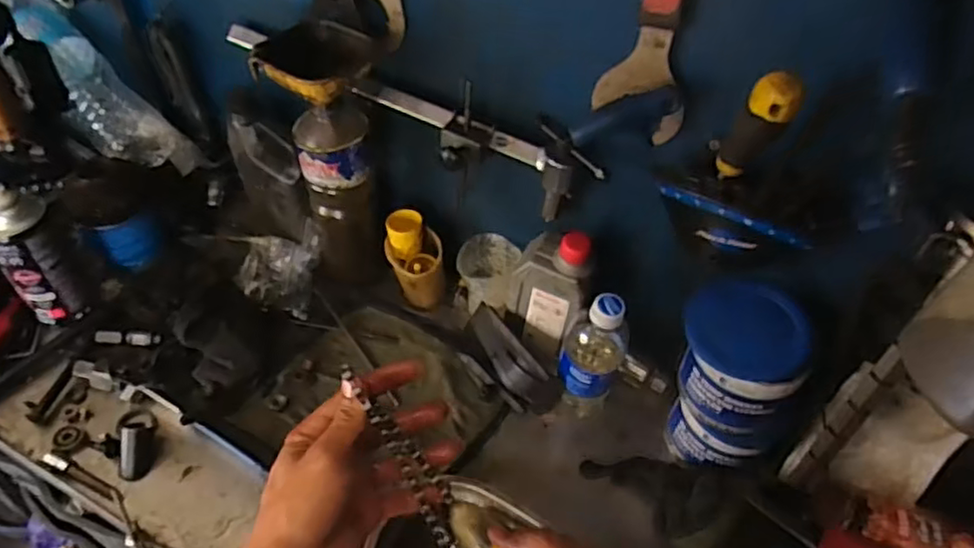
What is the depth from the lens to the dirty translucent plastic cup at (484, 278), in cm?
74.7
